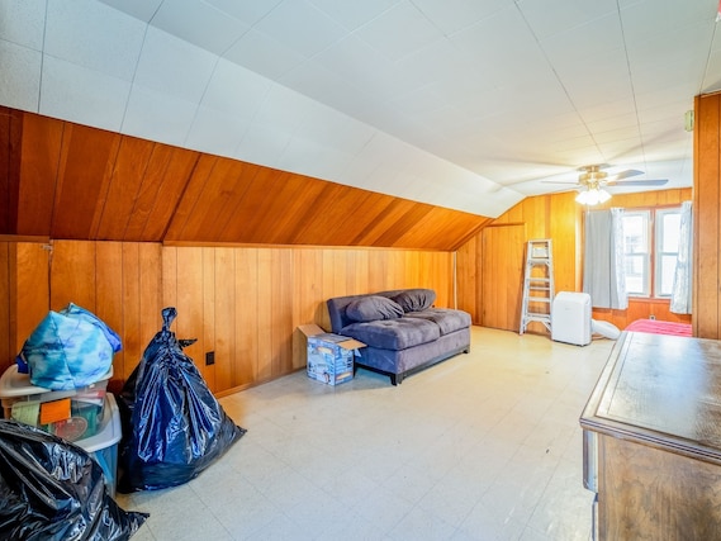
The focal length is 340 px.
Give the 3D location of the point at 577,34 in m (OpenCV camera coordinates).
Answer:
(1.01, -1.10, 1.56)

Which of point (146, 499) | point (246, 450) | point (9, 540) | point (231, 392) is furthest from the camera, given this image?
point (231, 392)

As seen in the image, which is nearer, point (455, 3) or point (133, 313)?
point (455, 3)

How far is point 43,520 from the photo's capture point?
1.14 metres

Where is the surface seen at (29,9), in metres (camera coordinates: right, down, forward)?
(-1.23, -0.98, 1.32)

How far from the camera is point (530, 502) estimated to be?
1.67 m

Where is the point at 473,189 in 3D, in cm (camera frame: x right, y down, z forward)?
(145, -104, 434)

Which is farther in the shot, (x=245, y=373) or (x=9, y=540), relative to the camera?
(x=245, y=373)

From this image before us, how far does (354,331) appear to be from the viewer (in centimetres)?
357

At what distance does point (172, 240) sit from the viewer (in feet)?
8.98

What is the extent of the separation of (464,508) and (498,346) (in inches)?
130

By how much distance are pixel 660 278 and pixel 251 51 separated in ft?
19.5

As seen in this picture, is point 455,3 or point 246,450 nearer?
point 455,3

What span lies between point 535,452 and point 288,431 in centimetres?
162

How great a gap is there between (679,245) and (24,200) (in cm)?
663

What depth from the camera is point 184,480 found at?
187 cm

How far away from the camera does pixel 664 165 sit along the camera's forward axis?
3.60 m

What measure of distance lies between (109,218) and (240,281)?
112 centimetres

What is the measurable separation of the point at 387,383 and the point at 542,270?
137 inches

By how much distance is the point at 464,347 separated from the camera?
424 centimetres

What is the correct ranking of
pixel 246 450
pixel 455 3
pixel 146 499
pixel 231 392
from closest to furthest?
pixel 455 3 → pixel 146 499 → pixel 246 450 → pixel 231 392

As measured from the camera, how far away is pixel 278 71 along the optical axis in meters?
1.89

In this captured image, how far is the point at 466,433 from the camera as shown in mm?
2331
